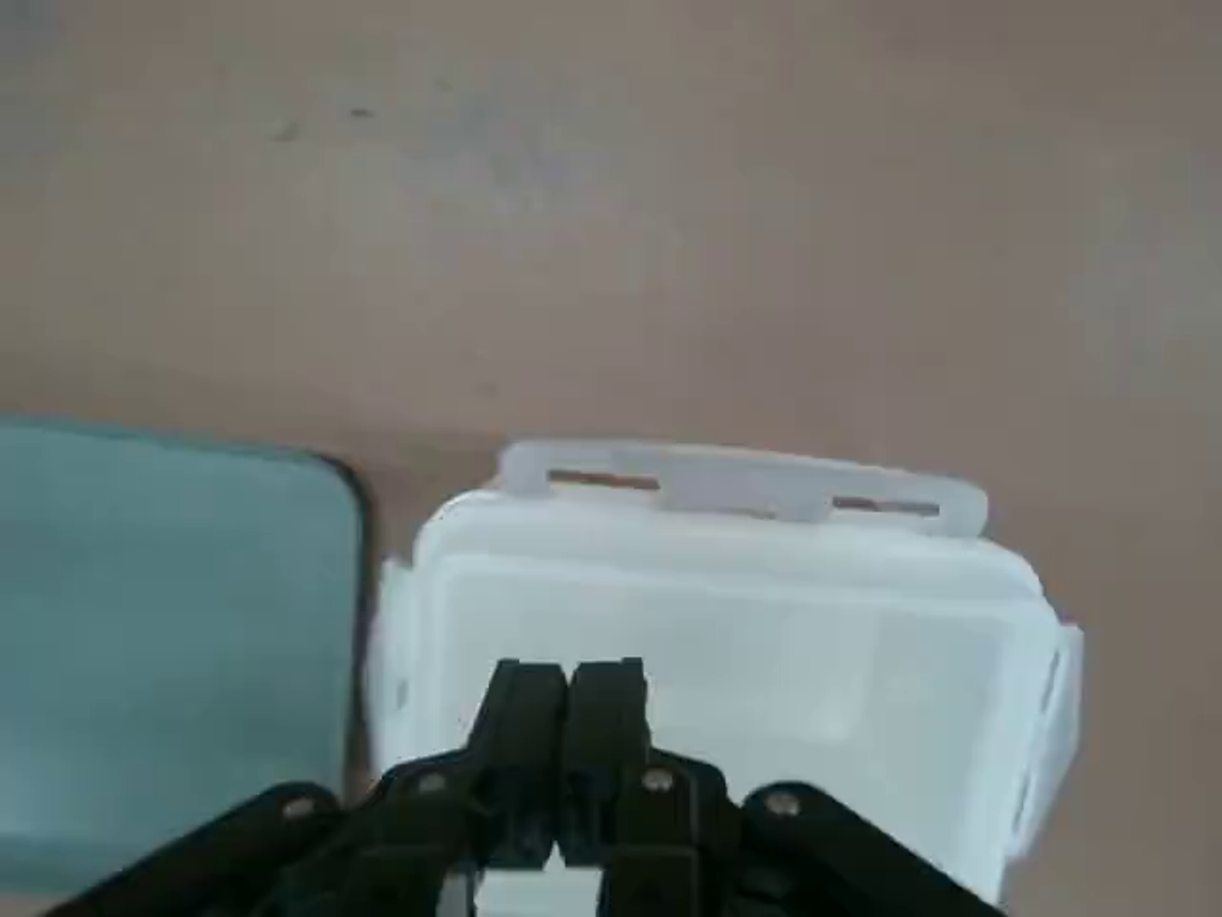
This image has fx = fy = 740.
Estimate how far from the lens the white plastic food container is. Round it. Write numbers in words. thirty-seven centimetres
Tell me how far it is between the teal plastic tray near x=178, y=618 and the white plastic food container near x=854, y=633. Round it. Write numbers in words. thirty-four centimetres
